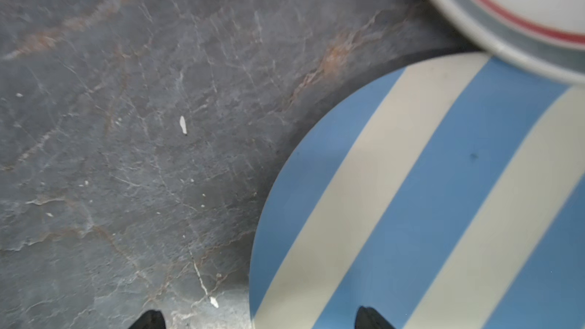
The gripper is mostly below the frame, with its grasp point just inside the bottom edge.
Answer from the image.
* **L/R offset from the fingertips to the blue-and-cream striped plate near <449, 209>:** Right by 9 centimetres.
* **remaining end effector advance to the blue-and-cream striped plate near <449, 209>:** 4 centimetres.
